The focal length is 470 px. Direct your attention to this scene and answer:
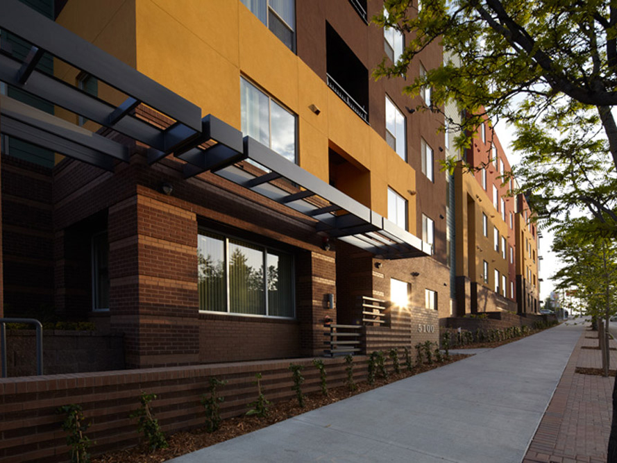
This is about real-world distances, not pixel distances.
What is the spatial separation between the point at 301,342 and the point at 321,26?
350 inches

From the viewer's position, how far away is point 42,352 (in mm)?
6134

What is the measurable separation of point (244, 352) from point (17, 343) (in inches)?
185

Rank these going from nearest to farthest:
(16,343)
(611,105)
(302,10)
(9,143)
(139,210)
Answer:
(611,105)
(16,343)
(139,210)
(9,143)
(302,10)

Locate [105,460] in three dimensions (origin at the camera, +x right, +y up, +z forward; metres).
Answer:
(-2.30, -2.59, 5.24)

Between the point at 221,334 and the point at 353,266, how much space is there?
6.56m

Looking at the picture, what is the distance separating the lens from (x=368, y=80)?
1575 cm

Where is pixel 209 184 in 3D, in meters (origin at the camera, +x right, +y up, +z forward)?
(-1.93, 0.92, 9.08)

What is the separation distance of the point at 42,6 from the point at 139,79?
7.12 m

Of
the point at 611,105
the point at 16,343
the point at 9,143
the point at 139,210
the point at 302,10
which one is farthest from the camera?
the point at 302,10

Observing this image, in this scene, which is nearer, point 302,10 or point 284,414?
point 284,414

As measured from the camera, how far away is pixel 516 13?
606 centimetres

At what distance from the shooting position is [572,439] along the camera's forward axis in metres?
6.67

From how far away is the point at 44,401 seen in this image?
15.9 ft

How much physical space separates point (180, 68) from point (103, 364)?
519 cm

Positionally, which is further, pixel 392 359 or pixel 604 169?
pixel 392 359

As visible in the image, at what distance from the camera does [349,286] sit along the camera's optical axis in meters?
15.1

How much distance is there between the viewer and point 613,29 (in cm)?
485

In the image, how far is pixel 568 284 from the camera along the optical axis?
72.2 ft

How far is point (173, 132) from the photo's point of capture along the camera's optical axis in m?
7.28

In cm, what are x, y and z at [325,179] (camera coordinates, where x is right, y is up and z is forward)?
(46, 143, 1277)

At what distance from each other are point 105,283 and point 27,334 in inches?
119

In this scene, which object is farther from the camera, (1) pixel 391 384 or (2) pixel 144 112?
(1) pixel 391 384
